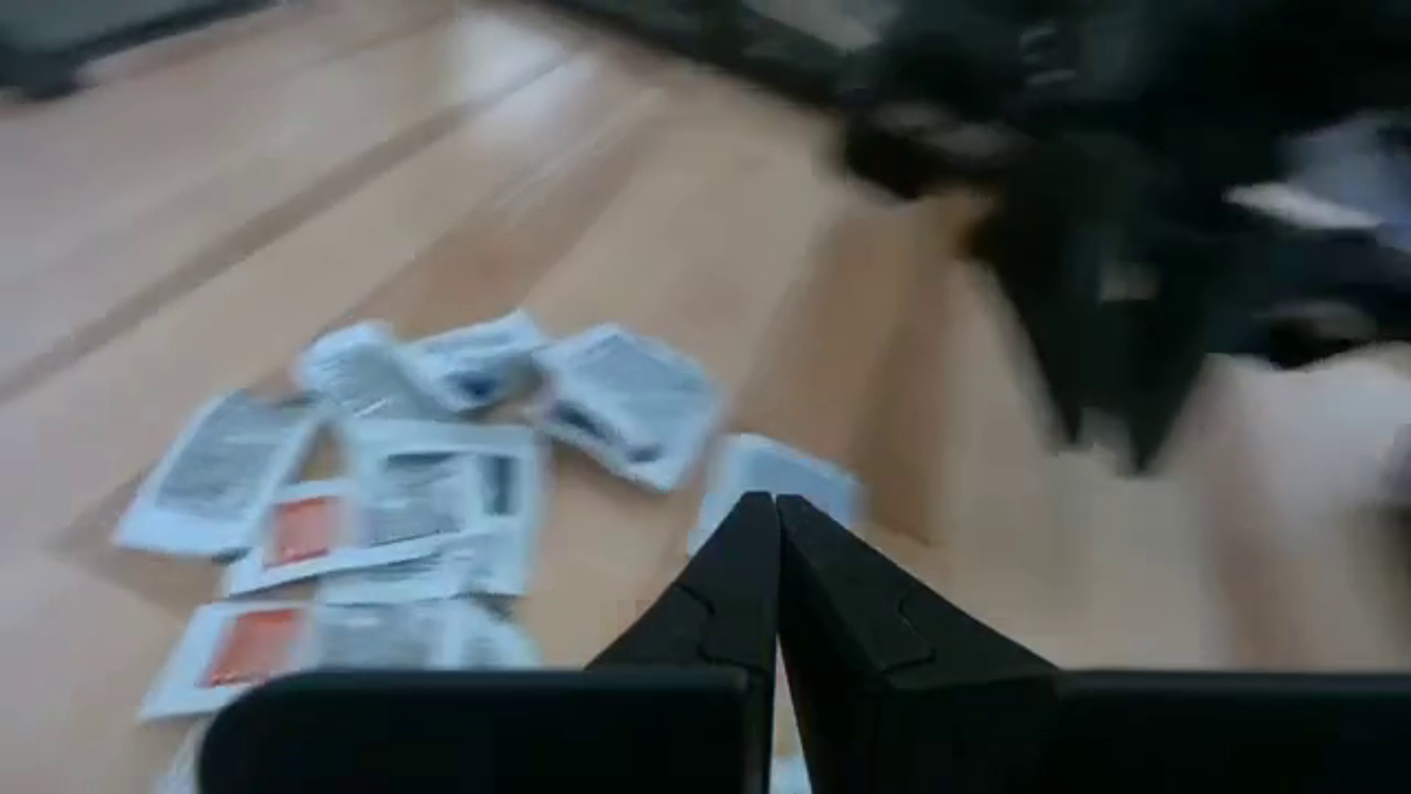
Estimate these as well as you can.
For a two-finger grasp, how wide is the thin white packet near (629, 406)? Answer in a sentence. The physical width of the thin white packet near (629, 406) comes out to 6.2 cm.
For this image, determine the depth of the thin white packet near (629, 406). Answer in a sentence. The photo places the thin white packet near (629, 406) at a depth of 23.1 cm.
